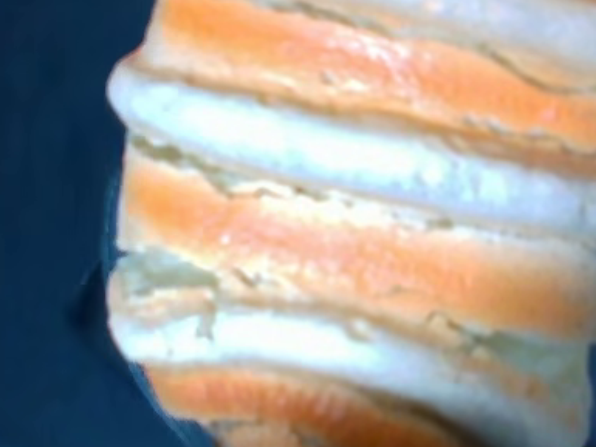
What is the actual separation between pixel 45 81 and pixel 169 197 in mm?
248

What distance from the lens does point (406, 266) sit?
0.09 metres

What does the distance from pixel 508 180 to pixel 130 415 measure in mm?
251

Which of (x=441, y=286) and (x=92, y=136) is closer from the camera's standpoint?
(x=441, y=286)

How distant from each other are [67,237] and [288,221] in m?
0.25

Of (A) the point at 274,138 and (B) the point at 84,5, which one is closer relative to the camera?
(A) the point at 274,138

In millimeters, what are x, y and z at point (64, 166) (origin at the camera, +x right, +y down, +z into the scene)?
(-80, -19, 323)

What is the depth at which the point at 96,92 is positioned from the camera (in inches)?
12.59

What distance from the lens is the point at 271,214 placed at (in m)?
0.09

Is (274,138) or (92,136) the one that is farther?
(92,136)

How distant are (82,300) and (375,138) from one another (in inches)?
9.86

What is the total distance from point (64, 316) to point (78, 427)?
0.04 m

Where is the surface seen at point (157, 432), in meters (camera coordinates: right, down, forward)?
(-0.047, 0.070, 0.312)

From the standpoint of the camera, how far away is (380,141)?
0.278ft

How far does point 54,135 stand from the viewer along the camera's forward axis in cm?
32.4

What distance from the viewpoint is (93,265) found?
319mm

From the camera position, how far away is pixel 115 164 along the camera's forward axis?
0.32 metres

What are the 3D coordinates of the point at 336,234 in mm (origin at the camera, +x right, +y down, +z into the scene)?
(4, 1, 87)

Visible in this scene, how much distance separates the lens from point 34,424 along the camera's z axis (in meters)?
0.32

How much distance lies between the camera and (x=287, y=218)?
8.8 cm
